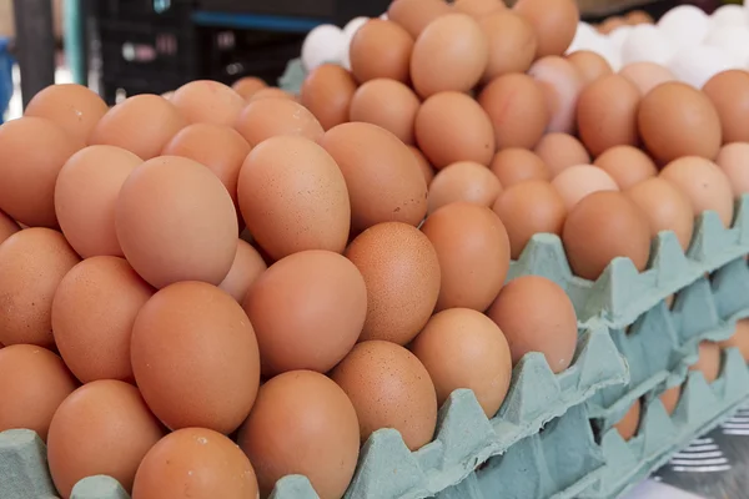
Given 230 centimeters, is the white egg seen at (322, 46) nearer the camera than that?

yep

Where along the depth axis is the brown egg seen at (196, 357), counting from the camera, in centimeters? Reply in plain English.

The brown egg seen at (196, 357) is at a depth of 55.0 centimeters.

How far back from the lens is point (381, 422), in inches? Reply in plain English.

Looking through the camera, point (381, 422) is about 23.2 inches away.

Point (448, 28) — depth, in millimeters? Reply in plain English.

Point (448, 28) has a depth from the camera of 790 millimeters.

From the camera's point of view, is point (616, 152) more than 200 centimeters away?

nope

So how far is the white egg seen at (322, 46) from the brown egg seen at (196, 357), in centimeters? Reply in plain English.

In the real scene, the white egg seen at (322, 46) and the brown egg seen at (196, 357) are separated by 49.7 centimeters, point to point.

